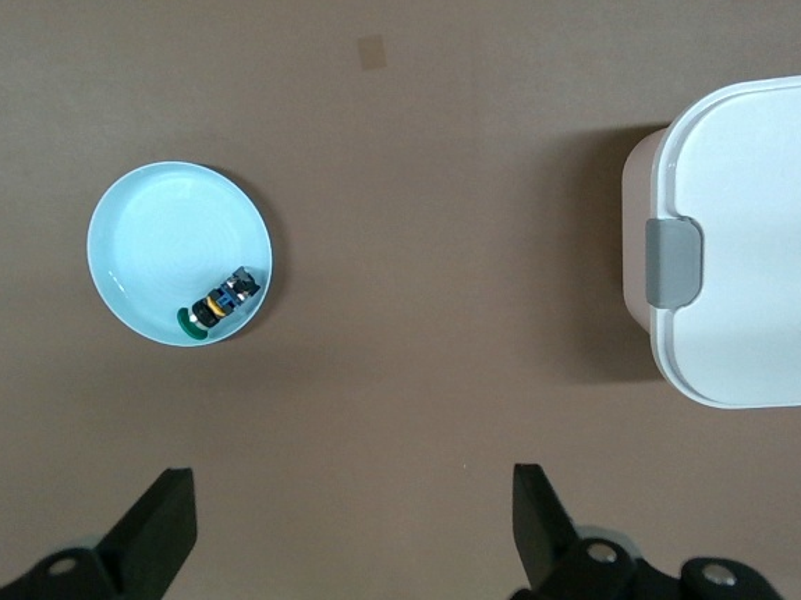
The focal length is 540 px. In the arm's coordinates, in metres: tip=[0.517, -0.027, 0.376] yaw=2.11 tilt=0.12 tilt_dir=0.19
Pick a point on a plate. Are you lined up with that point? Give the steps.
Plate: at (163, 231)
Going straight down, the gripper lands at: (397, 255)
Gap right in the picture ≈ -0.235 m
Gap up in the picture ≈ 0.028 m
Picture right, in the arm's axes = (cos(yaw), sin(yaw)) = (cos(2.11), sin(2.11)) = (-0.513, 0.858)
Picture up, in the arm's axes = (-sin(yaw), cos(yaw)) = (-0.858, -0.513)
Move = gap right × picture right + gap up × picture up = -0.235 × (-0.513, 0.858) + 0.028 × (-0.858, -0.513) = (0.097, -0.216) m
Target = tip + move = (0.517, -0.027) + (0.097, -0.216) = (0.614, -0.243) m
Distance to move = √(0.097² + (-0.216)²) = 0.237 m
Lined up (within 0.02 m)? 0.237 ≥ 0.02, so no
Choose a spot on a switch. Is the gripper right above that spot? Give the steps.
Switch: at (222, 305)
Going straight down, the gripper lands at: (397, 255)
Gap right in the picture ≈ -0.167 m
Gap up in the picture ≈ -0.039 m
Picture right, in the arm's axes = (cos(yaw), sin(yaw)) = (cos(2.11), sin(2.11)) = (-0.513, 0.858)
Picture up, in the arm's axes = (-sin(yaw), cos(yaw)) = (-0.858, -0.513)
Move = gap right × picture right + gap up × picture up = -0.167 × (-0.513, 0.858) + (-0.039) × (-0.858, -0.513) = (0.119, -0.123) m
Target = tip + move = (0.517, -0.027) + (0.119, -0.123) = (0.636, -0.150) m
Distance to move = √(0.119² + (-0.123)²) = 0.171 m
Lined up (within 0.02 m)? 0.171 ≥ 0.02, so no
